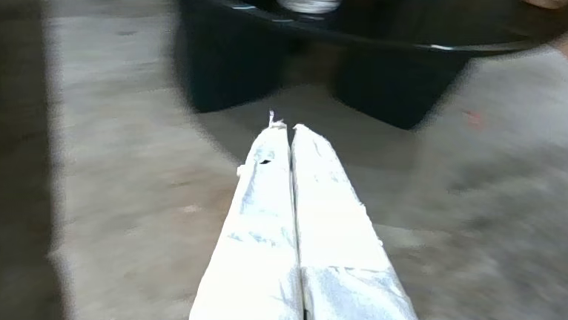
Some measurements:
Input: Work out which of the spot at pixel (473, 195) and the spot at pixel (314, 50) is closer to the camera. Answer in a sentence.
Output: Between the spot at pixel (473, 195) and the spot at pixel (314, 50), the lens is nearest to the spot at pixel (473, 195).
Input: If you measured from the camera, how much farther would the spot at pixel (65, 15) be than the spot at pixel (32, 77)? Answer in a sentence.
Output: The depth of the spot at pixel (65, 15) exceeds that of the spot at pixel (32, 77) by 0.189 meters.
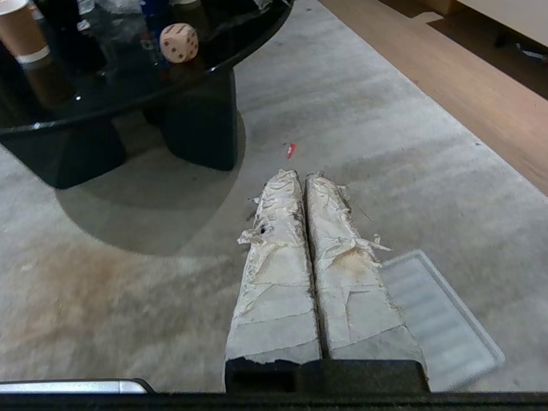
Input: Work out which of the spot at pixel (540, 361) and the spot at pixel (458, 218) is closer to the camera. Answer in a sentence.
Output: Between the spot at pixel (540, 361) and the spot at pixel (458, 218), the lens is nearest to the spot at pixel (540, 361).
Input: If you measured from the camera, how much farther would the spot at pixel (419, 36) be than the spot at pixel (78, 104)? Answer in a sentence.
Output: The depth of the spot at pixel (419, 36) exceeds that of the spot at pixel (78, 104) by 0.931 meters.
